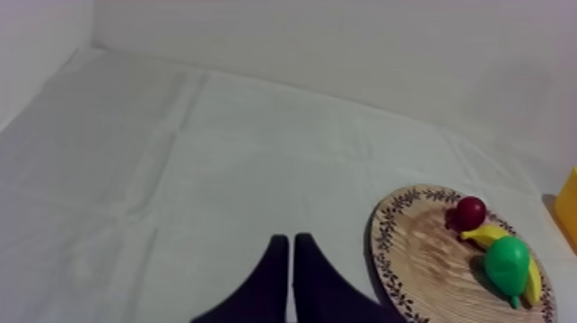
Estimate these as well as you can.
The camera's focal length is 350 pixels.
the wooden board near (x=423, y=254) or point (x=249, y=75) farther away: Point (x=249, y=75).
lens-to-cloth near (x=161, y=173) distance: 39.5 centimeters.
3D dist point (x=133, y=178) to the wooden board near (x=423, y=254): 36.0 centimeters.
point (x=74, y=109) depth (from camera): 44.8 centimeters.
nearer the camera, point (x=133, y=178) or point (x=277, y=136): Point (x=133, y=178).
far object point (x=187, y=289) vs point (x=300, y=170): Point (x=300, y=170).
